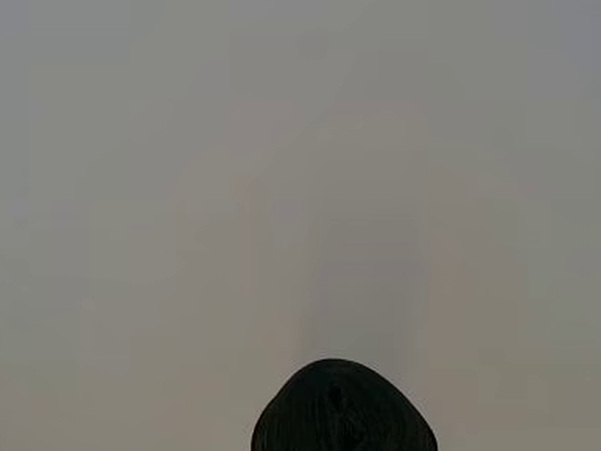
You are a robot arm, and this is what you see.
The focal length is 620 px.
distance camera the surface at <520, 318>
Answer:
That's 0.237 m.
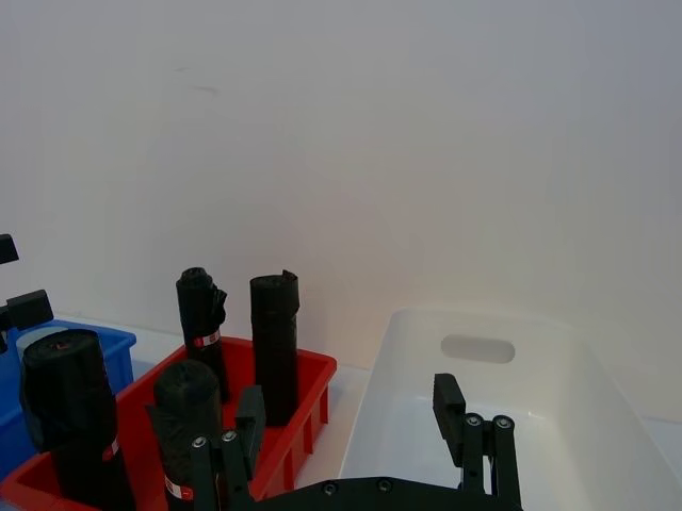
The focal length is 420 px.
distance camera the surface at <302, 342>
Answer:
That's 0.580 m.
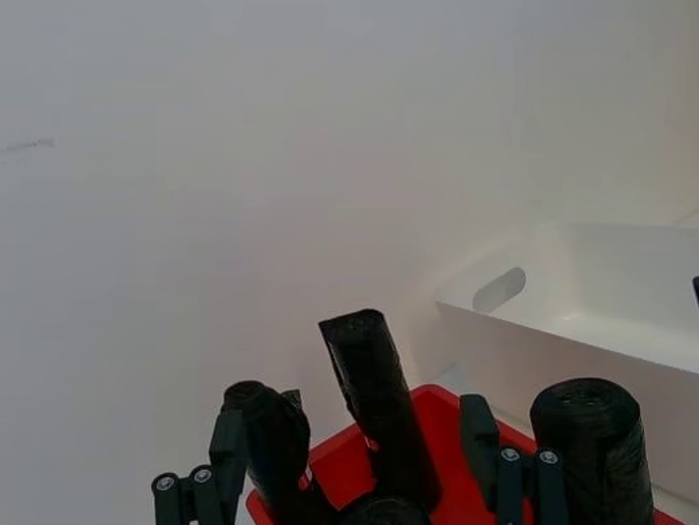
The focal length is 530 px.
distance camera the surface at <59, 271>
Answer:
That's 0.394 m.
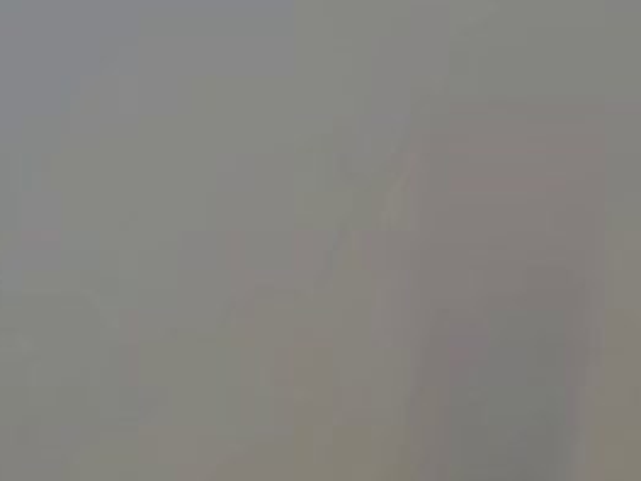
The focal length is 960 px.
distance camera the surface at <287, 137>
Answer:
That's 0.221 m.
